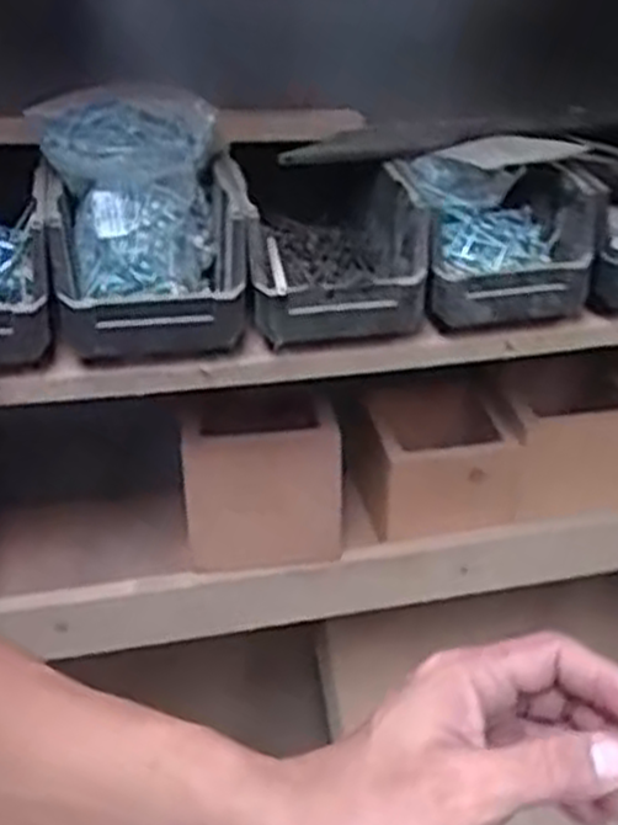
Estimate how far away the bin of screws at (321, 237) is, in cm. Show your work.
Edges: (331, 164), (331, 342)
True span: about 14.1 cm
Span in pixels = 342 - 164 = 178 px
Focal length: about 990 px
Depth = focal length * true span / span in pixels = 990 * 14.1 / 178 = 78.4 cm
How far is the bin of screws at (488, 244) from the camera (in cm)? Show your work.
Edges: (410, 191), (608, 191)
True span: about 15.4 cm
Span in pixels = 608 - 410 = 198 px
Depth = focal length * true span / span in pixels = 990 * 15.4 / 198 = 77.0 cm
